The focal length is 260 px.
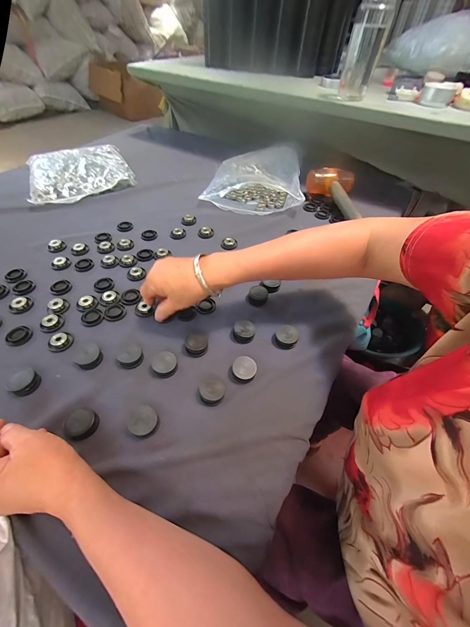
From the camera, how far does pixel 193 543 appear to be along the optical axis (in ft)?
0.75

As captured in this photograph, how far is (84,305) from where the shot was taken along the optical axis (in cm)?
42.8

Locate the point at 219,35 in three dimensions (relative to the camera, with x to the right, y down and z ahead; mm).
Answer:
(-47, -841, 799)

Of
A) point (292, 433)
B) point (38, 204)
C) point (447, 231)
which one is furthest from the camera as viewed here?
point (38, 204)

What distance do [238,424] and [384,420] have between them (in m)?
0.15

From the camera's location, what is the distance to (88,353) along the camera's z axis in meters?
0.36

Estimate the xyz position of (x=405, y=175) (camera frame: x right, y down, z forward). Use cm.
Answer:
(44.9, -36.4, 69.7)

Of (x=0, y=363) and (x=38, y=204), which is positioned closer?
(x=0, y=363)

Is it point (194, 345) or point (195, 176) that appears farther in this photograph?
point (195, 176)

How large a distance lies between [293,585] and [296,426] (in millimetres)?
167

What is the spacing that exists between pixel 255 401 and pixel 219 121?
92.8 cm

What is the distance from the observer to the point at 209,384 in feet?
1.12

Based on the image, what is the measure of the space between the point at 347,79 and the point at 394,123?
324mm

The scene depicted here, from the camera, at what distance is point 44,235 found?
0.55m

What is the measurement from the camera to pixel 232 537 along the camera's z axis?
10.03 inches

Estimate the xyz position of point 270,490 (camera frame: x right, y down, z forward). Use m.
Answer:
(0.038, 0.188, 0.281)

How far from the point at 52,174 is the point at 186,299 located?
0.59m

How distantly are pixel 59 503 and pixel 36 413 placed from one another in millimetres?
138

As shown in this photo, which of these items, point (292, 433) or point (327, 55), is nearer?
point (292, 433)

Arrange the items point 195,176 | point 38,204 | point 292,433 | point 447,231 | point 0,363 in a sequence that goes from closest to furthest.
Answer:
point 447,231 → point 292,433 → point 0,363 → point 38,204 → point 195,176

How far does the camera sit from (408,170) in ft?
2.21

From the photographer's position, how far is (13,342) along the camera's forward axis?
385 mm

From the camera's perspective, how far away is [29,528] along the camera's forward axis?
253mm
